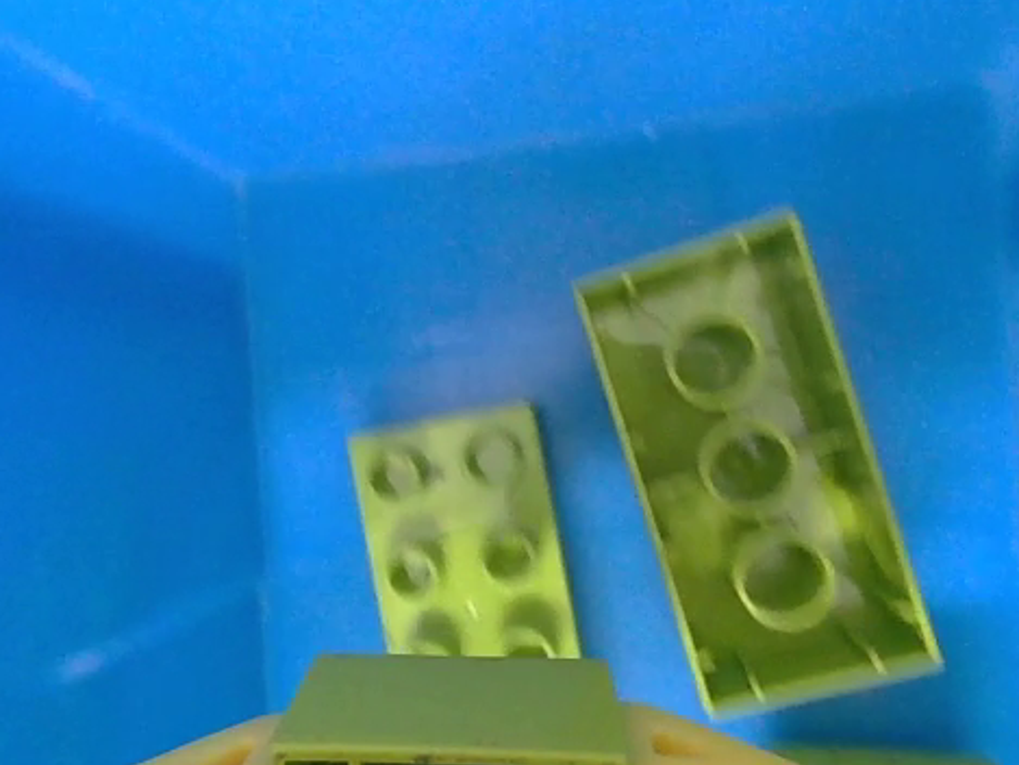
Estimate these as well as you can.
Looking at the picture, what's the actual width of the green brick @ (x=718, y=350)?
31 mm

